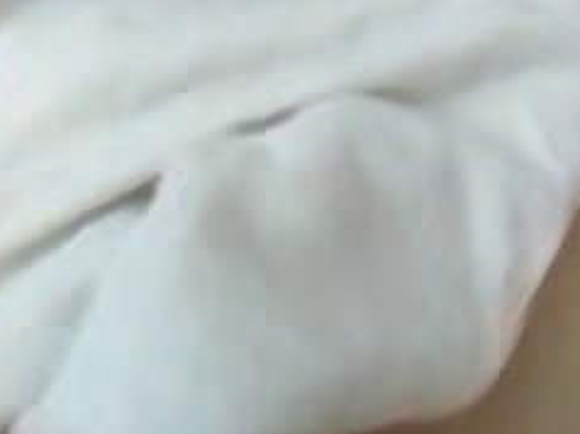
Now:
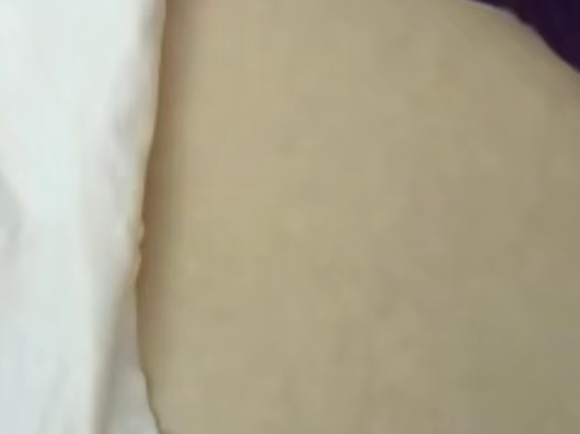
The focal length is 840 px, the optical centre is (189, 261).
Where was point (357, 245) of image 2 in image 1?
out of view
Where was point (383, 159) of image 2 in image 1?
out of view
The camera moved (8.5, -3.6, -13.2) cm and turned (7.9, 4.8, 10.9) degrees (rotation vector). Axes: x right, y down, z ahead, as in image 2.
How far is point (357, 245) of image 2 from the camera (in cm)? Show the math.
In image 1: out of view, so can't triangulate
Estimated depth: about 30.8 cm
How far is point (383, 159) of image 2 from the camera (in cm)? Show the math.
In image 1: out of view, so can't triangulate
Estimated depth: about 32.1 cm
